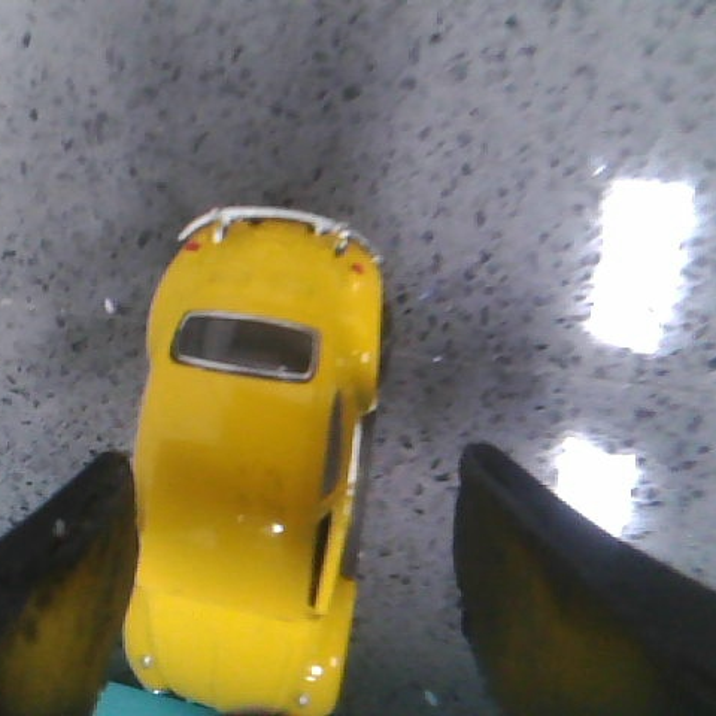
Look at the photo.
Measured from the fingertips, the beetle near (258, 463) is 0.5 in away.
